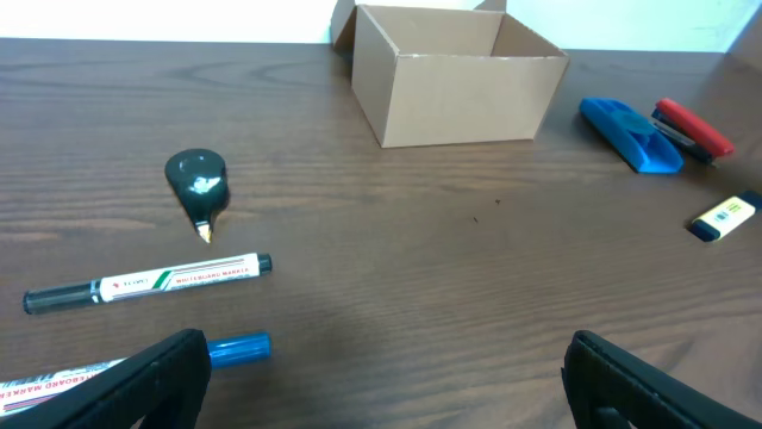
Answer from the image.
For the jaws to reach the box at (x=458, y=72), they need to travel 7 cm right, 3 cm up and 30 cm forward.
